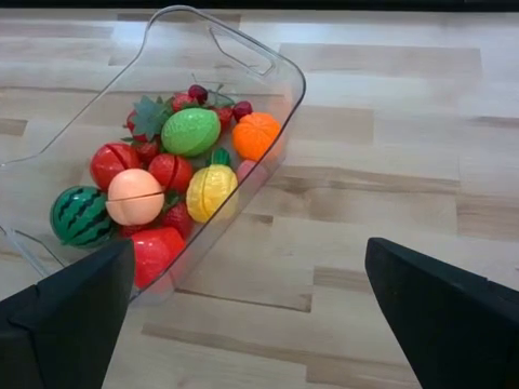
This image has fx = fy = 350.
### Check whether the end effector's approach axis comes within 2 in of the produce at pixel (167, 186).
no

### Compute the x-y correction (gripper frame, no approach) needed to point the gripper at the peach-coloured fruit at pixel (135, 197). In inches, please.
left: 3.6 and down: 2.2

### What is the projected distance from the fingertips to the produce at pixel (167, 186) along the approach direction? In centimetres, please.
22.3

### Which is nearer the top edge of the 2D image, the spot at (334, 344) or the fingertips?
the fingertips

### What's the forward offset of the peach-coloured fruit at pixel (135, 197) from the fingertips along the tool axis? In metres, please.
0.189

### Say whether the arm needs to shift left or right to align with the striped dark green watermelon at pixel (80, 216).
left

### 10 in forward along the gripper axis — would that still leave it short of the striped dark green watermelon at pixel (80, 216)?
no

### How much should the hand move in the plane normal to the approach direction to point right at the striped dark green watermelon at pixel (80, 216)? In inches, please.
left: 5.8 and down: 3.1

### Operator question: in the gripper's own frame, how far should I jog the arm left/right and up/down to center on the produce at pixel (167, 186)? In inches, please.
left: 2.7 and down: 2.2

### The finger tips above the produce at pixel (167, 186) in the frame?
no

